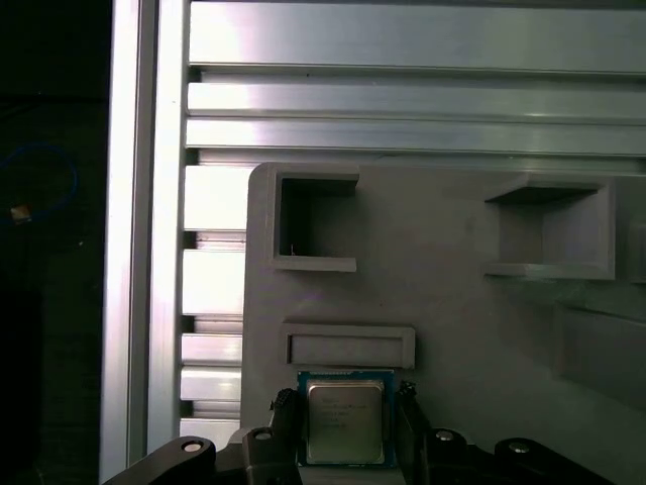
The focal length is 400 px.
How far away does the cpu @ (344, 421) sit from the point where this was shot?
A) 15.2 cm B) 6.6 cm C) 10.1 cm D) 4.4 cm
A)
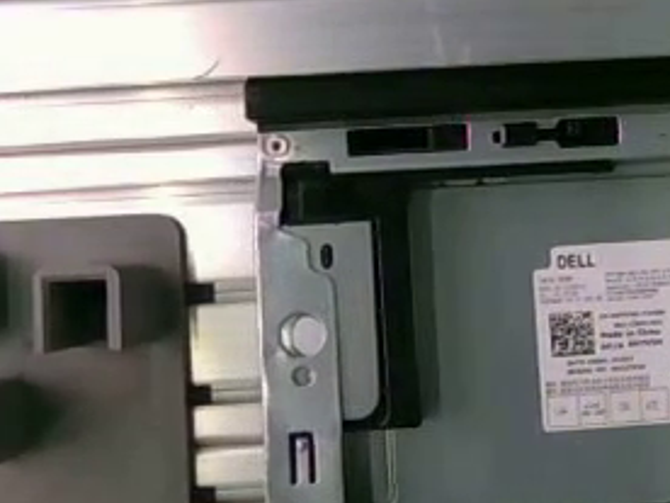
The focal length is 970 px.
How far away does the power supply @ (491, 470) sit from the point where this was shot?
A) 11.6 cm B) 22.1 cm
B)
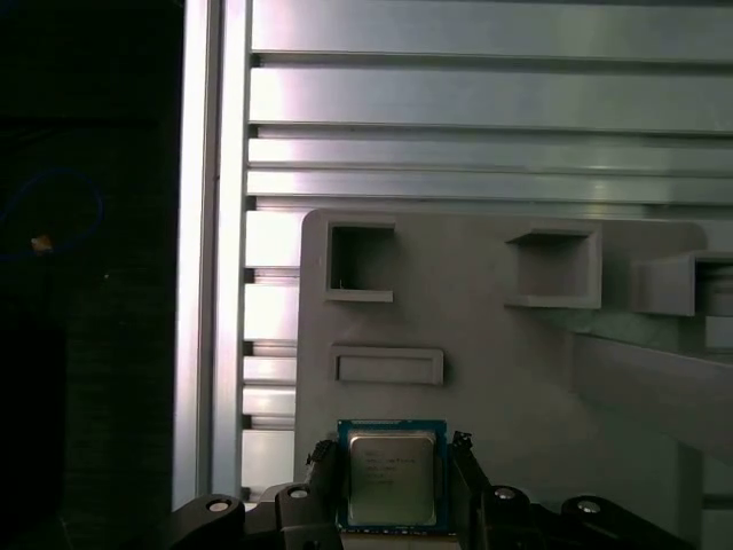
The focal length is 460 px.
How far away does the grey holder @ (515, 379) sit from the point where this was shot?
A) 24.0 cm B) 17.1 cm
A)
